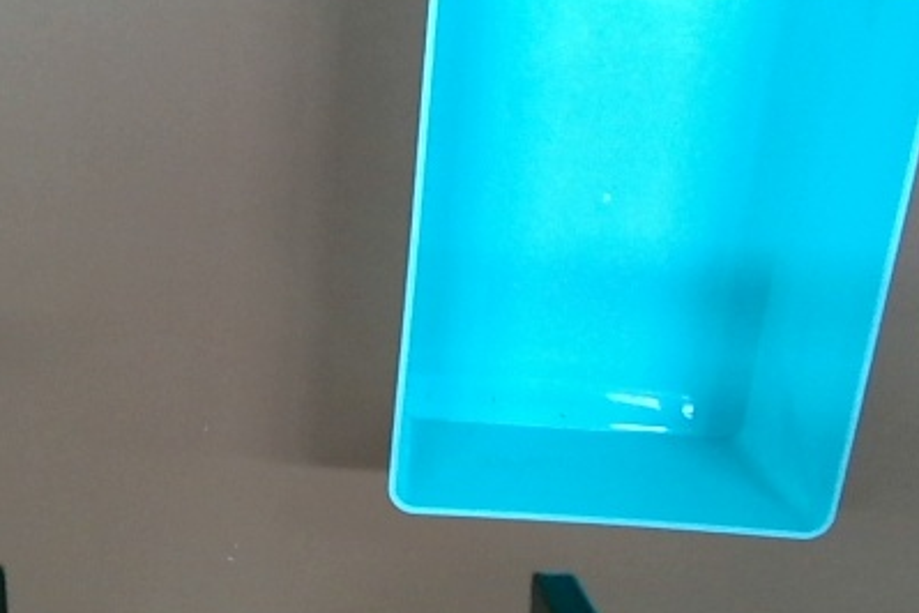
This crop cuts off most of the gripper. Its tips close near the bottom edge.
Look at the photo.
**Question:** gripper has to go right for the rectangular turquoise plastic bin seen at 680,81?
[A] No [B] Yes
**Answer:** [B] Yes

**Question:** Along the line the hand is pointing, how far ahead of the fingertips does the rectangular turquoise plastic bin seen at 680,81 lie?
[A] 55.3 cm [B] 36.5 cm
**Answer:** [B] 36.5 cm

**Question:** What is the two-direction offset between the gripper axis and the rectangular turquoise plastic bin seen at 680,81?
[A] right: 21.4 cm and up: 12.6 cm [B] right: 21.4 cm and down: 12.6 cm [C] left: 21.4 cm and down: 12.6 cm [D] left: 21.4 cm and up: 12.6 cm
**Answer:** [A] right: 21.4 cm and up: 12.6 cm

